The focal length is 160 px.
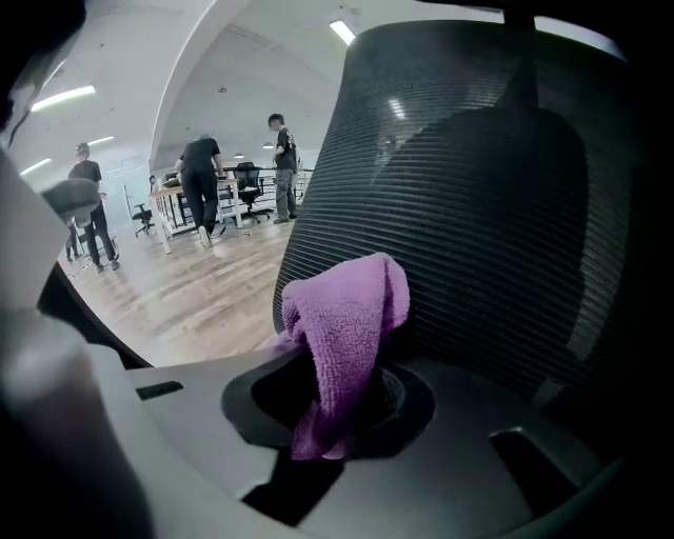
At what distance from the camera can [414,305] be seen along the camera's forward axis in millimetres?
85

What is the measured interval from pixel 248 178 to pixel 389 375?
3.621 metres

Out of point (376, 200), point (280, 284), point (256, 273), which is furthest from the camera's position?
point (256, 273)

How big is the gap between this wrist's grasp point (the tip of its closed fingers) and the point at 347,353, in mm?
39

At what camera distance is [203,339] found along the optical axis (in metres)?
0.686

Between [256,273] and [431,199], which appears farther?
[256,273]

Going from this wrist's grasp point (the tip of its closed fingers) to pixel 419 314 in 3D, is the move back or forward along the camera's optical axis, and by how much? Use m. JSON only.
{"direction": "back", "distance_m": 0.023}

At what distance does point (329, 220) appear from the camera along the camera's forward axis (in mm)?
121

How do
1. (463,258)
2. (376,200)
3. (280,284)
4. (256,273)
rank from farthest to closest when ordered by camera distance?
(256,273), (280,284), (376,200), (463,258)

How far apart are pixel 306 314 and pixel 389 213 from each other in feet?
0.259

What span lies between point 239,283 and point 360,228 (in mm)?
1298

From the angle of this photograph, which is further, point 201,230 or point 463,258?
point 201,230

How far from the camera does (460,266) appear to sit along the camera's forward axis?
7.3 centimetres

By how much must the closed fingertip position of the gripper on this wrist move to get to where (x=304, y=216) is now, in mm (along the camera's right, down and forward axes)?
(-17, -96, 29)

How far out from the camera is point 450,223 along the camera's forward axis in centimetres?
7.7

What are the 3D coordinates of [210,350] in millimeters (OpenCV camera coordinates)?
(-632, 445, 643)

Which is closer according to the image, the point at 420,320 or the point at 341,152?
the point at 420,320

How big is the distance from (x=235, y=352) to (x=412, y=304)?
88.7 cm

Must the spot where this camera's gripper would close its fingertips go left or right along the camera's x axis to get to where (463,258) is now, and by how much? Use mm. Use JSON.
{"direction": "right", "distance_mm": 79}

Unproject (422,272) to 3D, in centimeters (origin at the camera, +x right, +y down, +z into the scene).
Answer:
(5.2, 0.4, 8.4)

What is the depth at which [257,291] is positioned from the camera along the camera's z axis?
1091 mm

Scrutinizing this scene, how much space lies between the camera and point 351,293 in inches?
3.36

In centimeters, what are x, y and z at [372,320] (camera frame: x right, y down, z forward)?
(2.1, 2.9, 7.8)

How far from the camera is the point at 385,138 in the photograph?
9.7cm

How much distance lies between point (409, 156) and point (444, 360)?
5.15 inches

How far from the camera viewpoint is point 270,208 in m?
3.444

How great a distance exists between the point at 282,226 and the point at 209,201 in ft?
3.733
